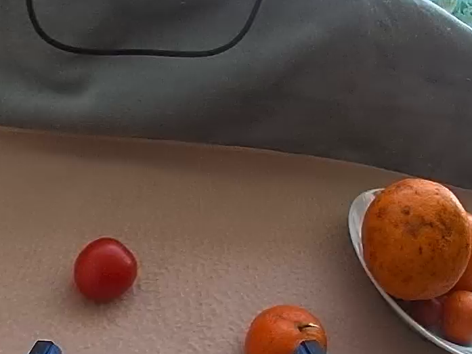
Q1. To slide the tomato @ x=105, y=269 to the horizontal centre of the photo, which way should it move, right or left?
A1. right

Q2. Which is horizontally closer to the right edge of the image, the tomato @ x=105, y=269 or the mandarin @ x=280, y=343?
A2. the mandarin

